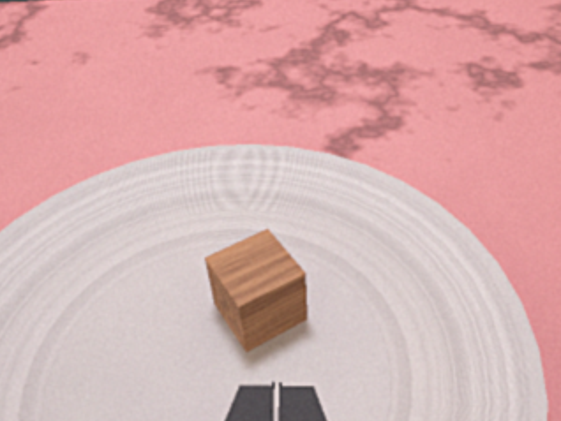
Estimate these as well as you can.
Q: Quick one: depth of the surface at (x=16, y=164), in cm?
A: The surface at (x=16, y=164) sits 33.6 centimeters from the camera.
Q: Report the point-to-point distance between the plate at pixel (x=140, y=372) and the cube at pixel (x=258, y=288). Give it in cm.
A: The direct distance between the plate at pixel (x=140, y=372) and the cube at pixel (x=258, y=288) works out to 5.6 centimeters.
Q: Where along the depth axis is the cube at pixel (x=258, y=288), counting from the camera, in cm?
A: The z-distance from the camera to the cube at pixel (x=258, y=288) is 22.1 centimeters.
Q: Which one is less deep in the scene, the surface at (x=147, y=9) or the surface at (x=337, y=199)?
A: Comparing the surface at (x=147, y=9) with the surface at (x=337, y=199), the nearer to the camera is the surface at (x=337, y=199).
